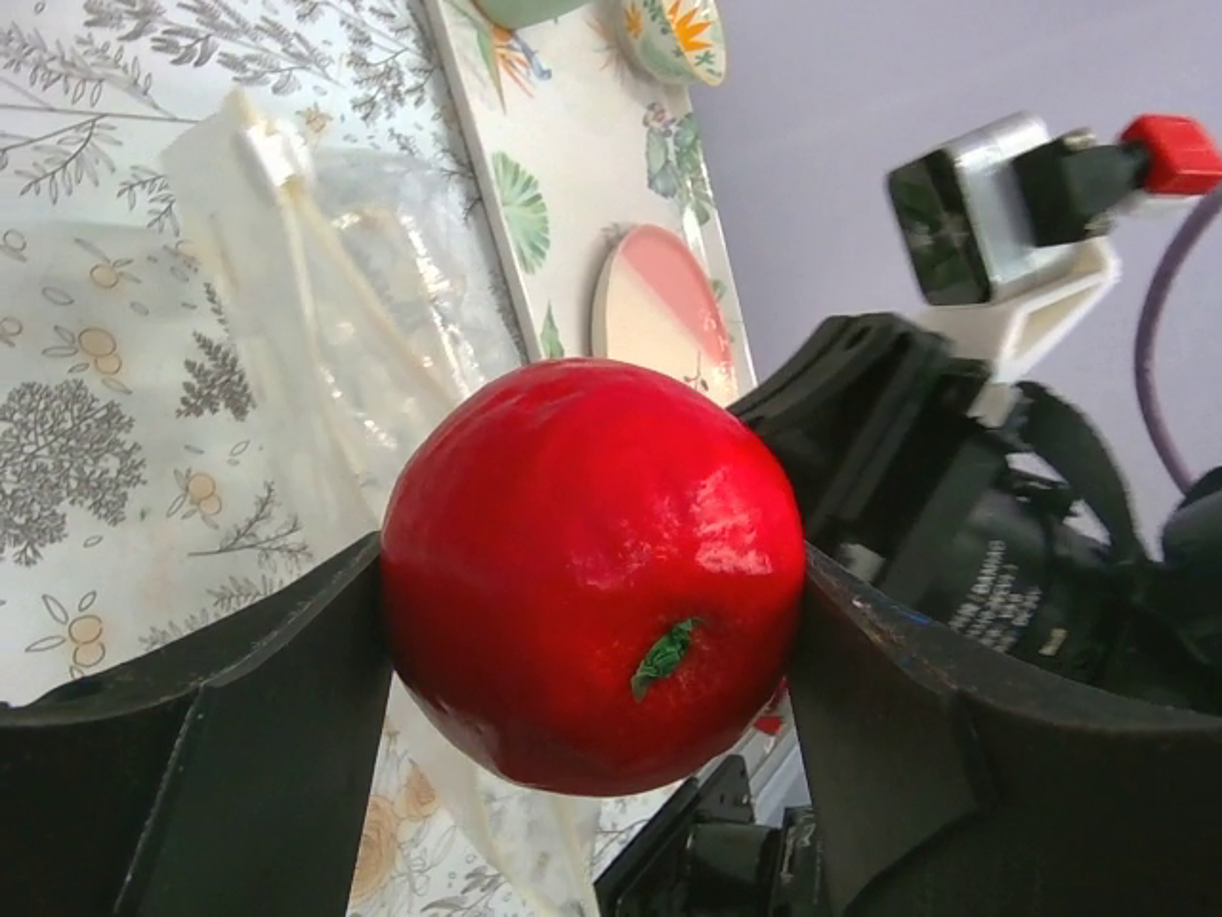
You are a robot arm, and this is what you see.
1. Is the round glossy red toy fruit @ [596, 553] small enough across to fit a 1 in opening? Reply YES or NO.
NO
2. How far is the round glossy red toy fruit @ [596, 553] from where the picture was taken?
10.3 cm
